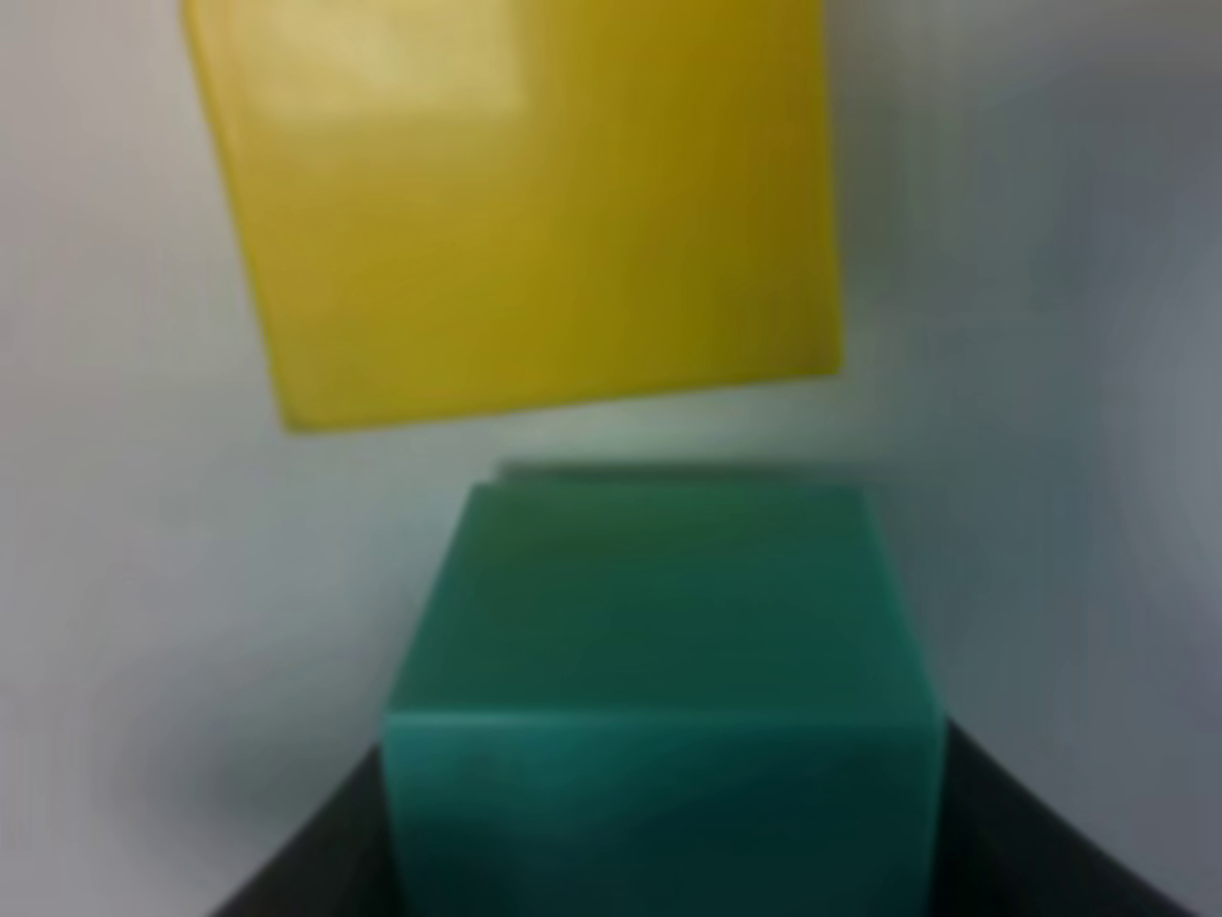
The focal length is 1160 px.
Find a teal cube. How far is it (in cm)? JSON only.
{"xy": [659, 669], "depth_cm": 8.9}
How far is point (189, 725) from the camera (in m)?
0.134
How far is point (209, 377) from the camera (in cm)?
12.0
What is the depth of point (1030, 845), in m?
0.095
